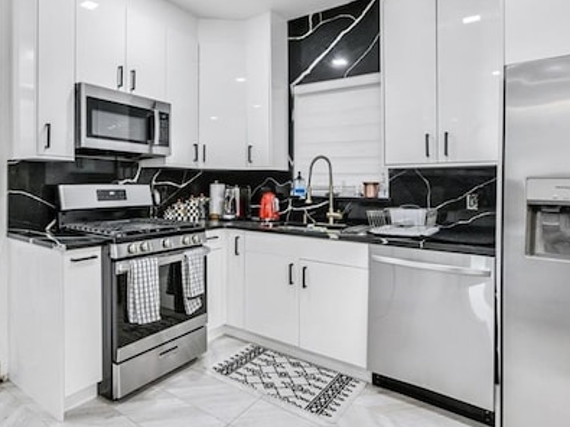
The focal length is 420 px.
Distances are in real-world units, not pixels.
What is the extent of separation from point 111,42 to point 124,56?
13 cm

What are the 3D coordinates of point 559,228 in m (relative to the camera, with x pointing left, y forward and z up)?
(-1.16, 2.05, -0.05)

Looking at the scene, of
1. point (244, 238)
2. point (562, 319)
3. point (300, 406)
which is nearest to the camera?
point (562, 319)

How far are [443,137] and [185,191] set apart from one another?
6.76ft

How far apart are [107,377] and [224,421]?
2.24 ft

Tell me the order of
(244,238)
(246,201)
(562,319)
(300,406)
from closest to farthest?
(562,319)
(300,406)
(244,238)
(246,201)

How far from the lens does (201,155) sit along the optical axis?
336cm

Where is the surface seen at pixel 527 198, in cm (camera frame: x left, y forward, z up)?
(-103, 204, 8)

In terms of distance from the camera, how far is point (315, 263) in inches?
111

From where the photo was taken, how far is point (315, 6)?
10.9ft

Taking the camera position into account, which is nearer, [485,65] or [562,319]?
[562,319]

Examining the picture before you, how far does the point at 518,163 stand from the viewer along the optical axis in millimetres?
2053

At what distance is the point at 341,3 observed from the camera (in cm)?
330

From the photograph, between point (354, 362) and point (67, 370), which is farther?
point (354, 362)

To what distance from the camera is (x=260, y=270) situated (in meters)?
3.06

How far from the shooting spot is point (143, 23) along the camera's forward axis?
278 cm

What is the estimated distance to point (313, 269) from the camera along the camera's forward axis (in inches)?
111

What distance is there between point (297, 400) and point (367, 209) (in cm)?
146

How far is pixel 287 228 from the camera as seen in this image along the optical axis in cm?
296

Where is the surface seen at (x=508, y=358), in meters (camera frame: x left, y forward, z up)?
(-0.98, 2.15, -0.64)

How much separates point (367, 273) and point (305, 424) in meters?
0.90

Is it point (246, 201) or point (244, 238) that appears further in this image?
point (246, 201)

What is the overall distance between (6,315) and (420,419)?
94.2 inches
